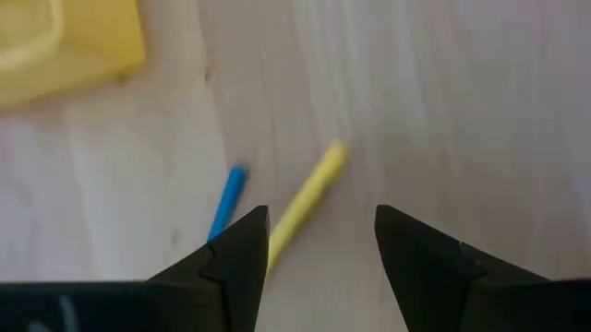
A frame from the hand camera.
Suppose a detector swapped the horizontal pixel positions of the yellow pencil seen at (327, 170) and the blue pen seen at (238, 171), with x growing rightward. Would the x-value it gives the yellow pencil seen at (327, 170) be too large or too small?
too small

Would the yellow basket seen at (72, 42) get closer to the centre if the camera's view shifted left?
yes

If the yellow pencil seen at (327, 170) were pushed straight away from the blue pen seen at (238, 171), which way would it move from the camera's view, left or right?
right

On a centred gripper, which side is a bumper pad against the yellow basket seen at (72, 42) least needed, right or left?
right

